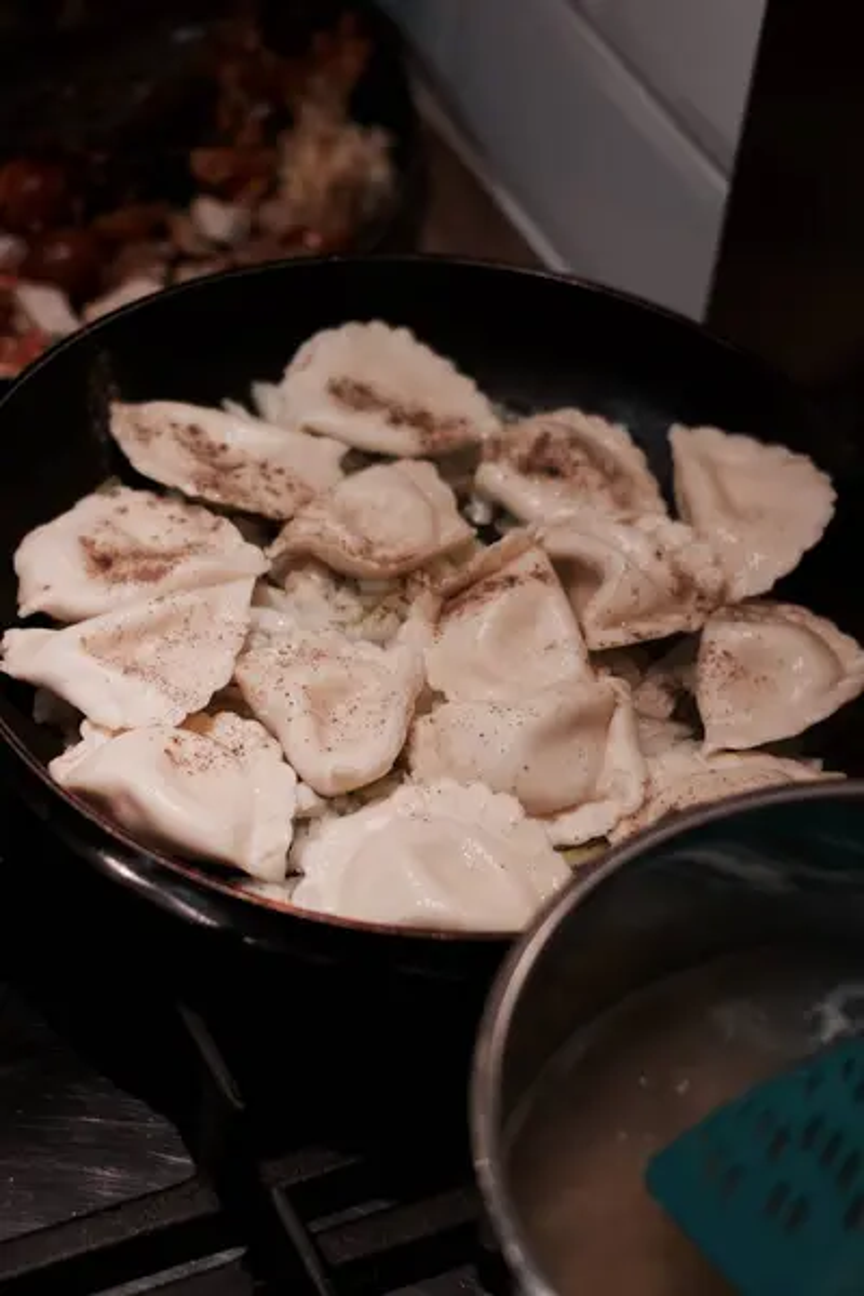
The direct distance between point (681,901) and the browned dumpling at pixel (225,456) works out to 29 centimeters.
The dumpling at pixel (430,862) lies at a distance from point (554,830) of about 5 centimeters.
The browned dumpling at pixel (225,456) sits 83 centimeters from the camera.
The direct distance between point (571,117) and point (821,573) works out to 29 centimeters.
